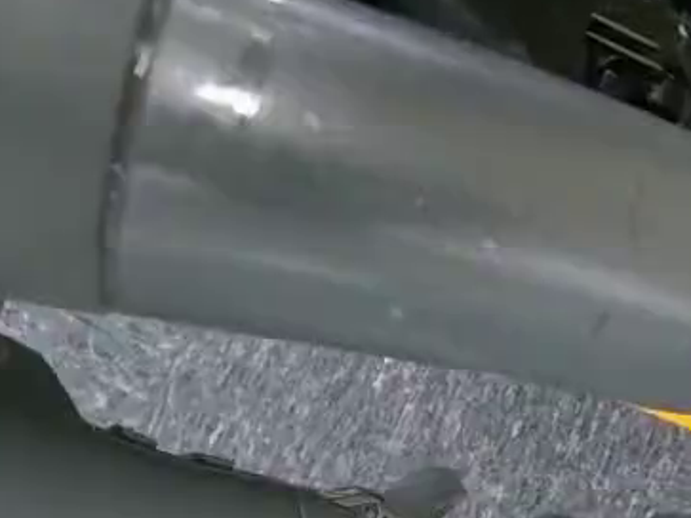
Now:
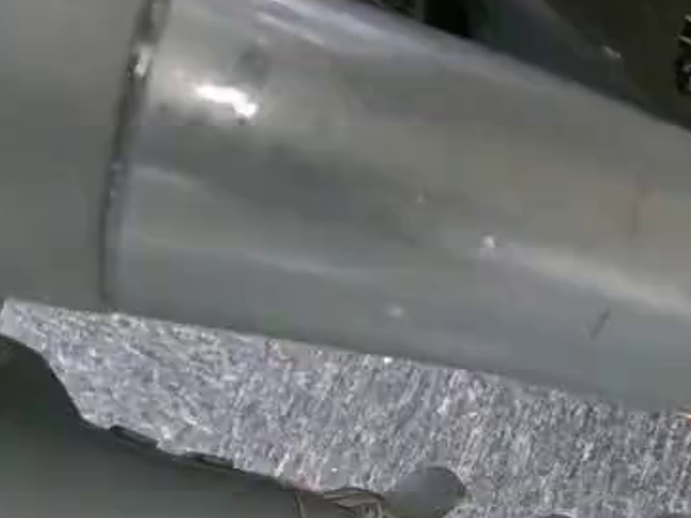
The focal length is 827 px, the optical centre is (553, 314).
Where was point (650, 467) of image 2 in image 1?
[575, 446]
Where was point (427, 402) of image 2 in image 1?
[362, 377]
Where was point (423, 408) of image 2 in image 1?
[358, 383]
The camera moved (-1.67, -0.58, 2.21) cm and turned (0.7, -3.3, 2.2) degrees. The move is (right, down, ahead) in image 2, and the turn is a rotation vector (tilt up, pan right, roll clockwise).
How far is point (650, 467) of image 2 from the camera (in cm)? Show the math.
Match in image 1: (575, 446)
Lens distortion: small
With the camera's turn undone = (575, 446) rotated by (-0.7, 3.3, -2.2) degrees = (628, 455)
Disparity in x = 628 - 650 = -22 px
Pixels from centre = 628 - 553 = 75 px
Depth = (focal length · move right - pixels from centre · move ahead) / disparity = (827 · (-1.67) - 75 · 2.21) / (-22) = (-1381.09 - 165.75) / (-22) = -1546.84 / (-22) = 70.3 cm
